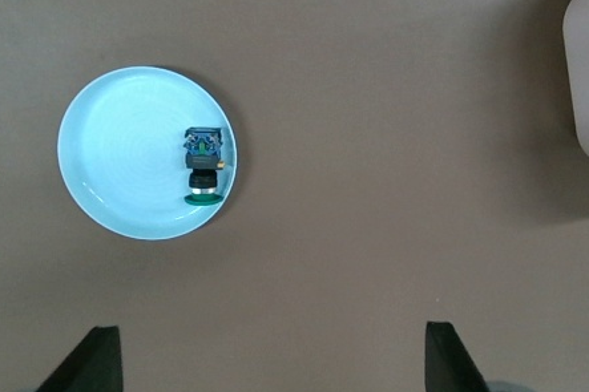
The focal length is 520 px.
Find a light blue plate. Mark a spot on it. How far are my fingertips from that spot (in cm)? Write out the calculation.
Where the fingertips would meet: pixel (276, 333), depth ≈ 16.4 cm
Light blue plate: pixel (120, 149), depth ≈ 54.5 cm
Forward = object depth - fingertip depth = 54.5 - 16.4 = 38.1 cm
Right of the fingertips ≈ -18.9 cm
Down from the fingertips ≈ -5.1 cm
Straight-line distance = √(forward² + right² + down²) = √(38.1² + (-18.9)² + (-5.1)²) = 42.8 cm
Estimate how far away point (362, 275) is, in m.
0.58
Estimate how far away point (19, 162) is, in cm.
54.8
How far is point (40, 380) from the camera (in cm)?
60.1
